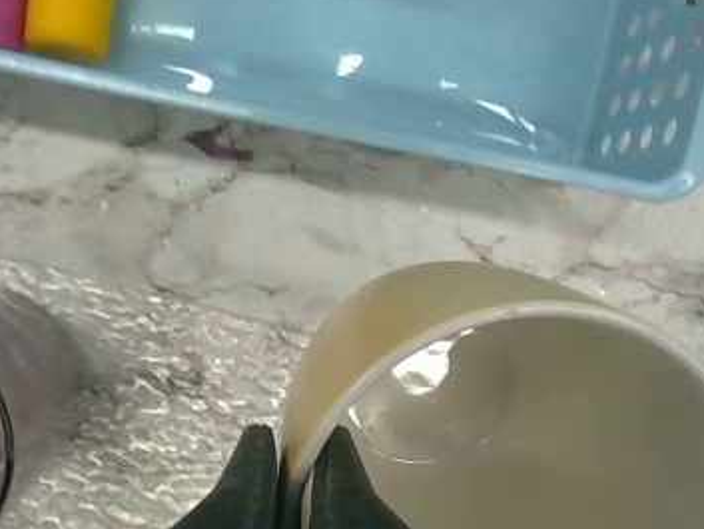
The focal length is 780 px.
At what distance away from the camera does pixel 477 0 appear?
31.6 centimetres

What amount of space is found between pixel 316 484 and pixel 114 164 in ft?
0.78

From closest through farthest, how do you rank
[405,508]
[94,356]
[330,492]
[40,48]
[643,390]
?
[330,492] < [643,390] < [405,508] < [40,48] < [94,356]

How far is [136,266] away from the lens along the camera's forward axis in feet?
1.03

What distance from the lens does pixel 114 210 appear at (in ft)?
1.03

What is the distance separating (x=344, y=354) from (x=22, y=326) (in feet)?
0.58

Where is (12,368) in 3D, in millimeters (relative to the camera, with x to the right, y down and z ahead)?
(-106, 32, 240)

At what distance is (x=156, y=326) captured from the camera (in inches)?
12.44

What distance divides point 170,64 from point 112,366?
0.12 meters

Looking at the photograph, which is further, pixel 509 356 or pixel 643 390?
pixel 509 356

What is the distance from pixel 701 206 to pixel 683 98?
9.1cm

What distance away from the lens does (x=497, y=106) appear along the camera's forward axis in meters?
0.32

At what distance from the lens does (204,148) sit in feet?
1.03

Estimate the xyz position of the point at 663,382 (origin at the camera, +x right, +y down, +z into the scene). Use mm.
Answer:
(64, 24, 158)

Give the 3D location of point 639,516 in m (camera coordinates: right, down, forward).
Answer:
(0.063, 0.055, 0.168)

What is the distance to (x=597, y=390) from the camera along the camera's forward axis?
183 mm

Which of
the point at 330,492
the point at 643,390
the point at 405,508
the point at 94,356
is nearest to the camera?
the point at 330,492

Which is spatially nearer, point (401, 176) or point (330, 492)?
point (330, 492)

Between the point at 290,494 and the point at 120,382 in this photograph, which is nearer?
the point at 290,494

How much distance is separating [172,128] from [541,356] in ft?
0.60

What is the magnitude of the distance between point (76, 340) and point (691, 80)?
243 mm

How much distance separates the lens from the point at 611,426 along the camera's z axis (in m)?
0.18

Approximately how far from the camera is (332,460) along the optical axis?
0.12 m
